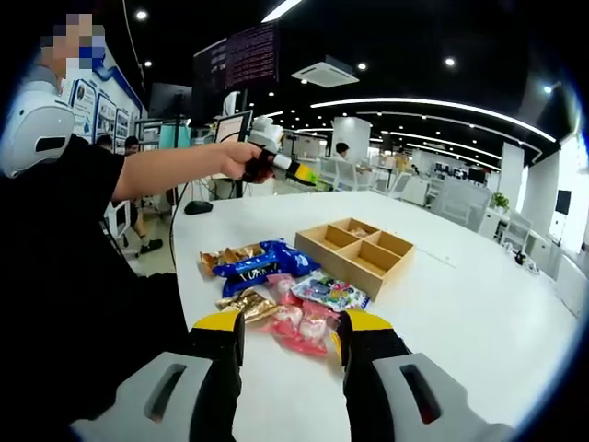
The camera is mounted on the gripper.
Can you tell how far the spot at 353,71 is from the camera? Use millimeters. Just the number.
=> 2470
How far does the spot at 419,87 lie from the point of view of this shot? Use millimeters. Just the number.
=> 2439
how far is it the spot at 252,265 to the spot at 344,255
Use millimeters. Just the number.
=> 178
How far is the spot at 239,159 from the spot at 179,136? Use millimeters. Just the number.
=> 1488
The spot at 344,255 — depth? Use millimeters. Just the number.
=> 361
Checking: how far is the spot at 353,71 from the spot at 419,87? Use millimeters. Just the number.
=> 1376
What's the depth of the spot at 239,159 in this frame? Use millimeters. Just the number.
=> 378
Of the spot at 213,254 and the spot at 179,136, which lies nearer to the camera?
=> spot at 213,254
